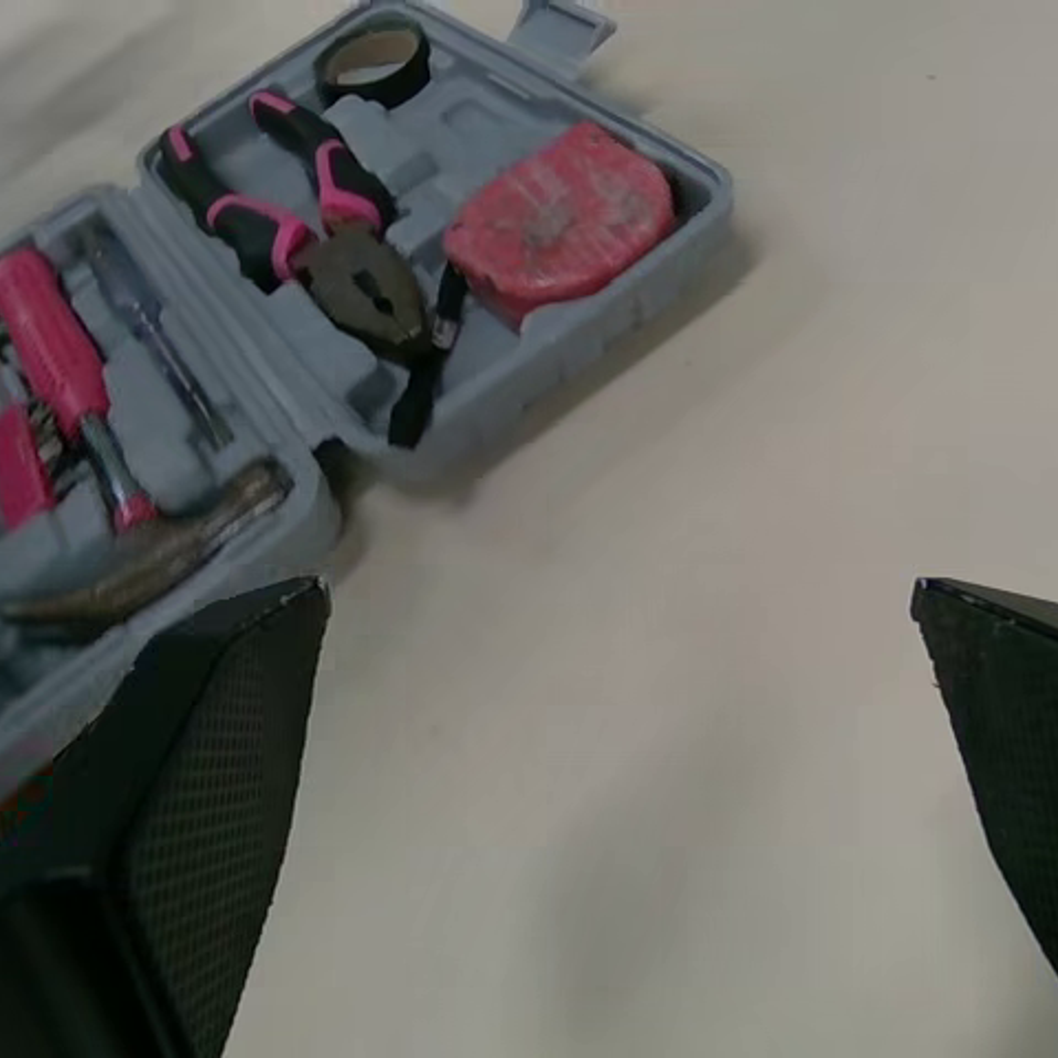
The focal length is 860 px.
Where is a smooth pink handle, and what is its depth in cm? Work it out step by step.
Location: (58, 358)
Edges: (19, 357), (79, 325)
Apparent span = √((79 − 19)² + (357 − 325)²) = 68 px
Real span ≈ 2.0 cm
Depth = focal length × real span / apparent span = 860 × 2.0 / 68 = 25.3 cm
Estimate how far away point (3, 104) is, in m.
0.40
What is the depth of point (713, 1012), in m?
0.14
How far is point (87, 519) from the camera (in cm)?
22.0
